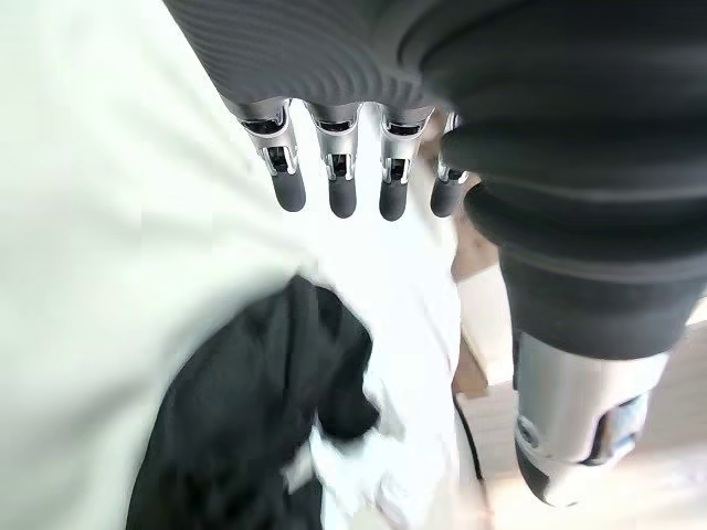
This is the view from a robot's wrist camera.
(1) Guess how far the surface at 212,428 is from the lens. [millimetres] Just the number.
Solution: 248
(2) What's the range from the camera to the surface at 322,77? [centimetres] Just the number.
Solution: 7.9
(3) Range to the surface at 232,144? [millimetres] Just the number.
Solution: 424
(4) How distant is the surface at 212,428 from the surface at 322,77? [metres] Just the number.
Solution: 0.245
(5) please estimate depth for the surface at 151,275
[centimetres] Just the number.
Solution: 26.0
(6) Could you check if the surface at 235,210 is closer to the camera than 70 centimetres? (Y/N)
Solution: Y
